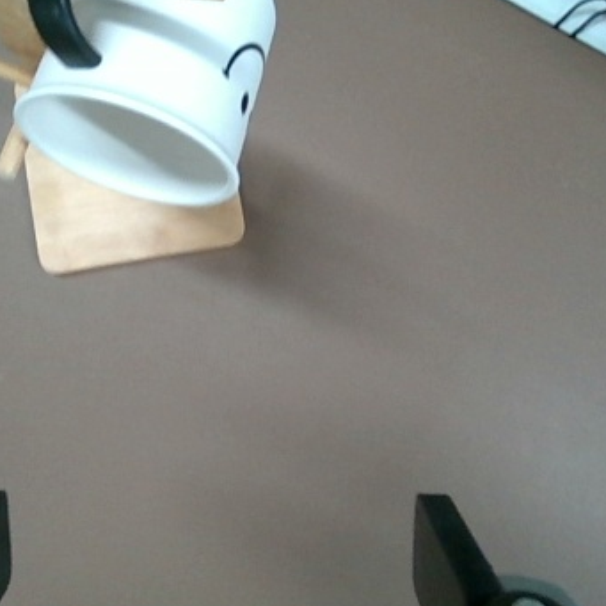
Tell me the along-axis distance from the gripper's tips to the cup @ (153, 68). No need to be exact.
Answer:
9 centimetres.
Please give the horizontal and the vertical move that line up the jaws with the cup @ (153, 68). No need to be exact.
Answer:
Left: 3 centimetres, up: 13 centimetres.
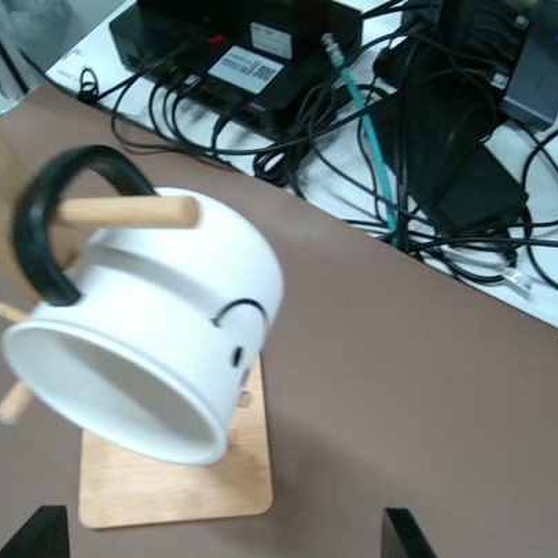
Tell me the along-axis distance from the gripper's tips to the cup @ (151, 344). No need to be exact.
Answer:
2 centimetres.
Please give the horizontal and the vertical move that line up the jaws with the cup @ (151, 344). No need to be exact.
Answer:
Left: 3 centimetres, up: 6 centimetres.
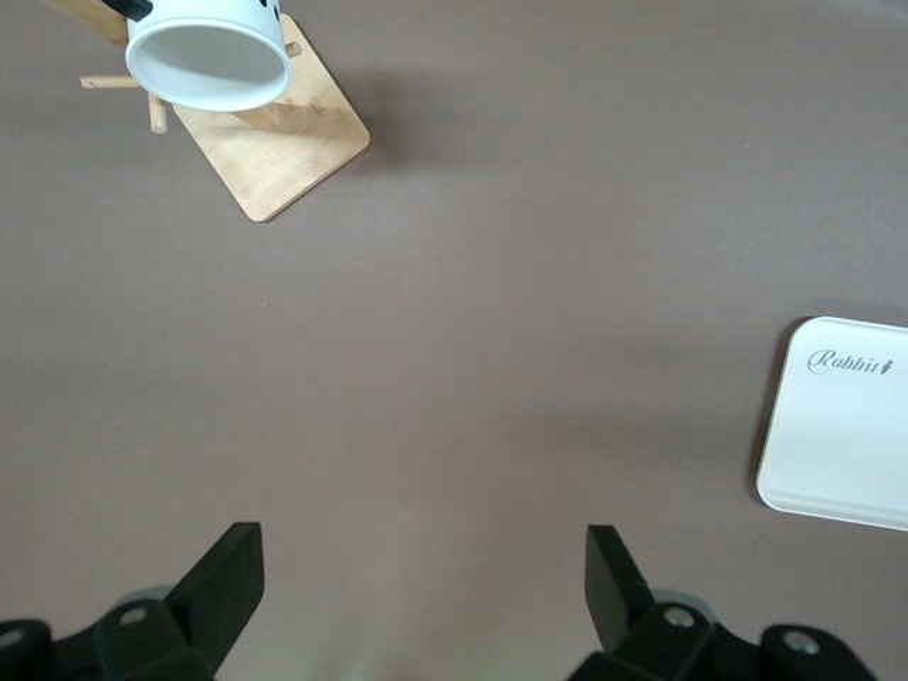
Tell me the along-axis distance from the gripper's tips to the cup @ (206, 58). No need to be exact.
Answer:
22 centimetres.
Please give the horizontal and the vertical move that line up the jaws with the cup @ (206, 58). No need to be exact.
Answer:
Left: 16 centimetres, up: 24 centimetres.
